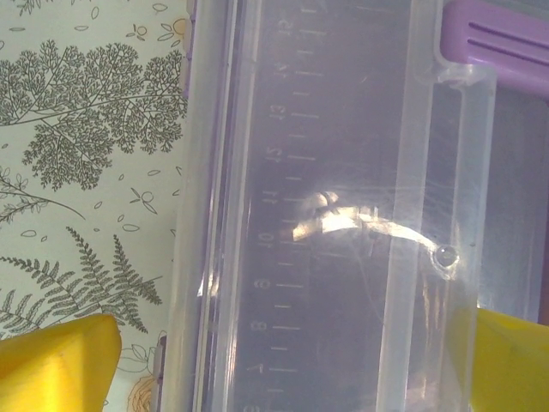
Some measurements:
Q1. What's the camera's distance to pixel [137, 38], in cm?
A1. Depth: 20.0cm.

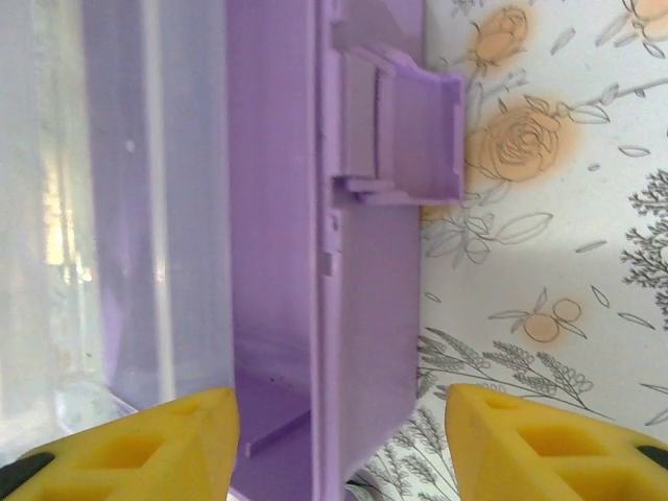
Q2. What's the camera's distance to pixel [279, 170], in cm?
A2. Depth: 21.8cm.

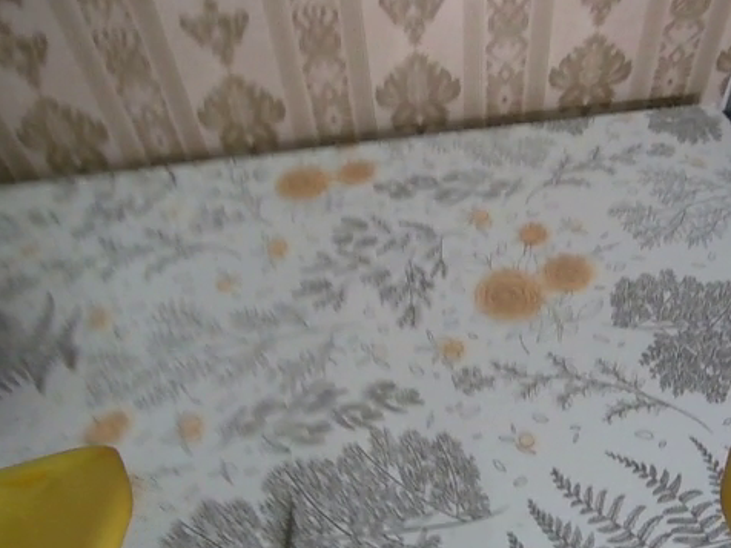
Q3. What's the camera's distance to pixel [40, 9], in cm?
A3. Depth: 41.5cm.

